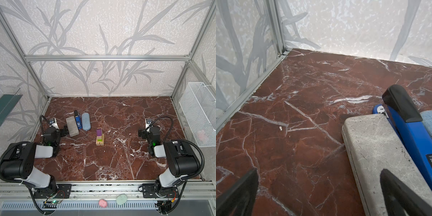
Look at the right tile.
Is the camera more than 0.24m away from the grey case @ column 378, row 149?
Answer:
no
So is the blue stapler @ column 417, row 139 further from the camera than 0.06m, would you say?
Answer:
yes
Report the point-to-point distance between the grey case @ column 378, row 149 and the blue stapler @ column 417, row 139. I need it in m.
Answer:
approximately 0.050m
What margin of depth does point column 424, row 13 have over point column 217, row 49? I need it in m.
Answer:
approximately 0.066m
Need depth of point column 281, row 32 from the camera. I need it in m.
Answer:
approximately 0.411m
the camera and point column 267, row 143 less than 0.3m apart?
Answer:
yes
